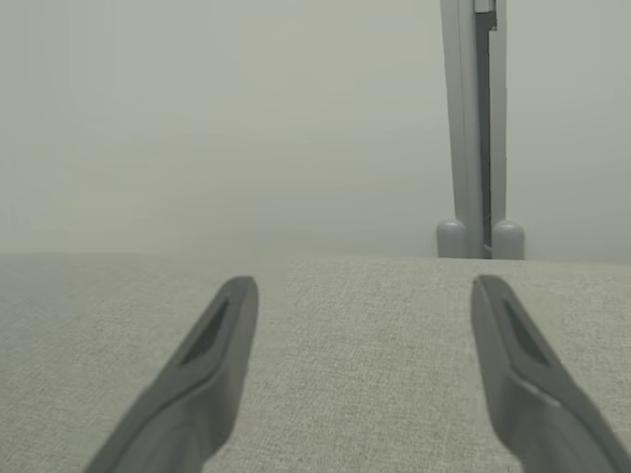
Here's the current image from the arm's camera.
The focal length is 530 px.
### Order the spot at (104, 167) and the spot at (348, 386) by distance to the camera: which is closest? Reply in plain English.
The spot at (348, 386) is nearer the lens.

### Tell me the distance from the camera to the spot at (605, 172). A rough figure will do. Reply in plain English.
581 mm from the camera.

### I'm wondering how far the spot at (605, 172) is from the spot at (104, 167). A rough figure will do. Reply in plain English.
Looks like 709 mm.

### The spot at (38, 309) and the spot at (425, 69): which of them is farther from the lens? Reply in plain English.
The spot at (425, 69) lies farther out.

